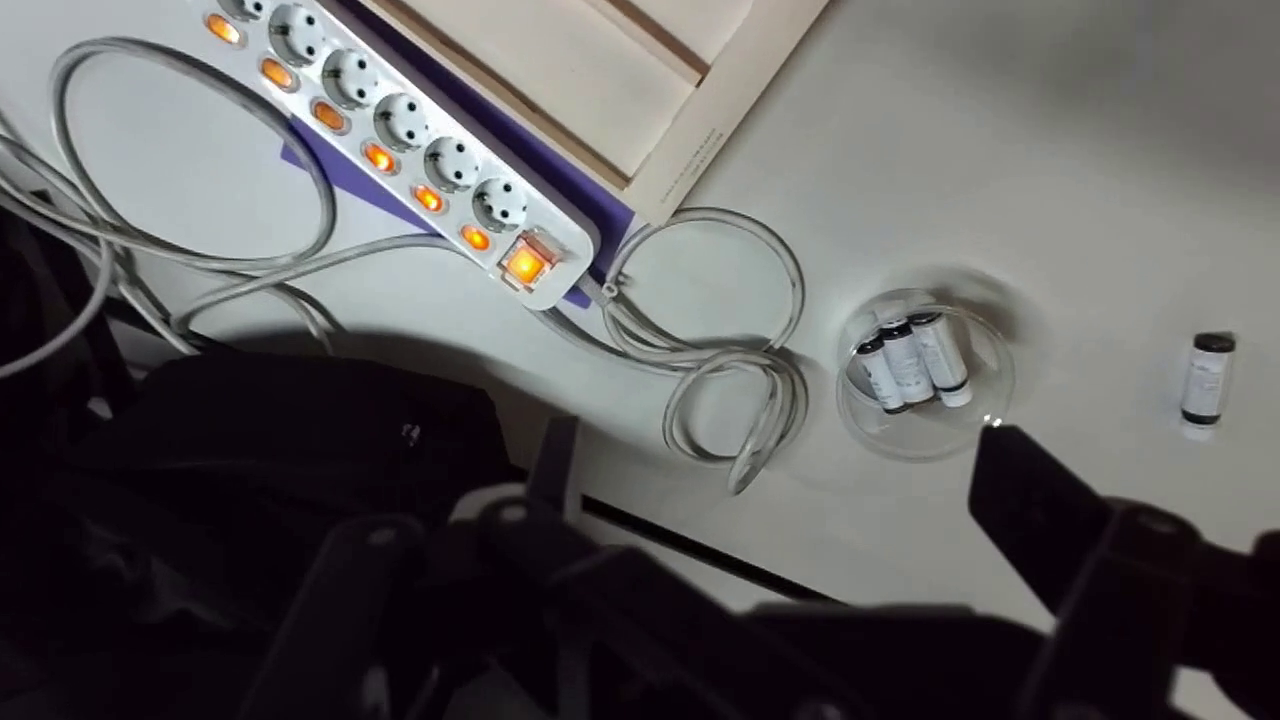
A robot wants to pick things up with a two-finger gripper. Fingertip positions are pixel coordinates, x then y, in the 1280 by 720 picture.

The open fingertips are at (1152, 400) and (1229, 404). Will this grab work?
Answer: Yes

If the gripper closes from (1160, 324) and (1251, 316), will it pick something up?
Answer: No

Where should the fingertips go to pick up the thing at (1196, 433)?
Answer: [[1147, 379], [1241, 399]]

